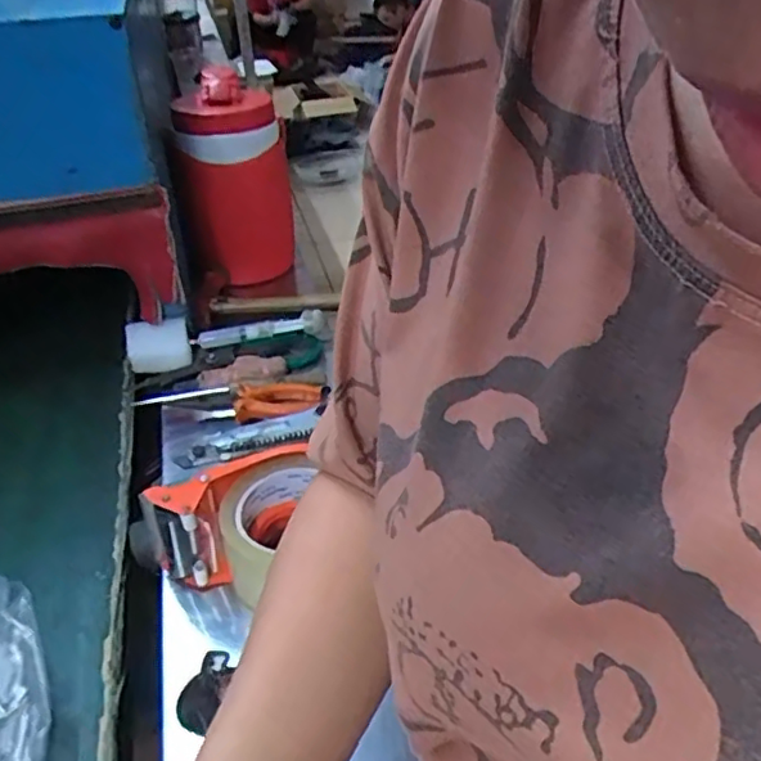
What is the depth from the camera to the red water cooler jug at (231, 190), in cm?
90.6
